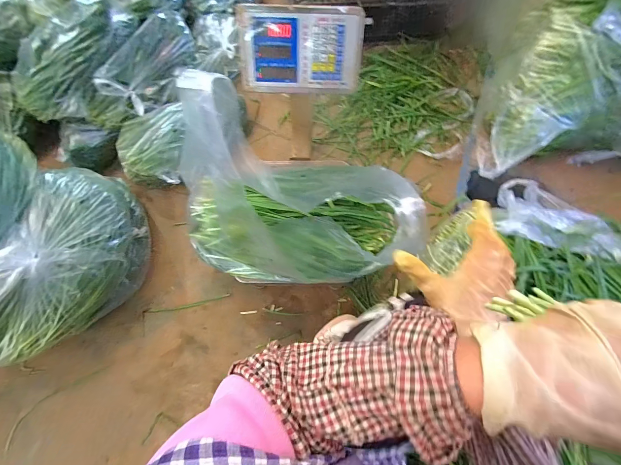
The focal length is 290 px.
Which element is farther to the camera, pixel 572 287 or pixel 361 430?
pixel 572 287

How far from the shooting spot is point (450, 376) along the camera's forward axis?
6.84 inches

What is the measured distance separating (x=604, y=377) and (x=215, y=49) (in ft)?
3.717

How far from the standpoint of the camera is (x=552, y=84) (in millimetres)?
574

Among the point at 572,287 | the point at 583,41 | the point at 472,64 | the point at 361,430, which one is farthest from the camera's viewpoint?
the point at 472,64

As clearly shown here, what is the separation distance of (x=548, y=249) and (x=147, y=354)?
919 millimetres

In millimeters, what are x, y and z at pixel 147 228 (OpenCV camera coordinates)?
(-459, -12, 805)

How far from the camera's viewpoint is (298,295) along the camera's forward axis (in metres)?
0.779

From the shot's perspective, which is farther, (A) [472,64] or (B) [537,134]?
(A) [472,64]

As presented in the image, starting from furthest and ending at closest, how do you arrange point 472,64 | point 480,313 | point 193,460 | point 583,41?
point 472,64 → point 583,41 → point 480,313 → point 193,460

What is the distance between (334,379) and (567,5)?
83.6cm

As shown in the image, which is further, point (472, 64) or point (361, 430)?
point (472, 64)

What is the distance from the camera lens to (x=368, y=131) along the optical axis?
0.930 metres

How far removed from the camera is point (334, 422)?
202mm

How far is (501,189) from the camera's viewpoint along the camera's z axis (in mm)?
681

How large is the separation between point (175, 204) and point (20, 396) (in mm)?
621

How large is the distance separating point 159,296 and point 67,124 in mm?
591

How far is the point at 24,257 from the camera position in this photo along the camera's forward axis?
1.911 feet

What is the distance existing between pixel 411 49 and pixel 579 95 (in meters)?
0.648

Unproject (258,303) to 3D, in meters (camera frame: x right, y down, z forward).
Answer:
(-0.139, 0.190, 0.771)

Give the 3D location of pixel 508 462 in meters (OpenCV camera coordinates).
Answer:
(0.162, 0.188, 0.234)

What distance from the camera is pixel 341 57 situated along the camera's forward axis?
577 millimetres

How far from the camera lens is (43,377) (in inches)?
29.68
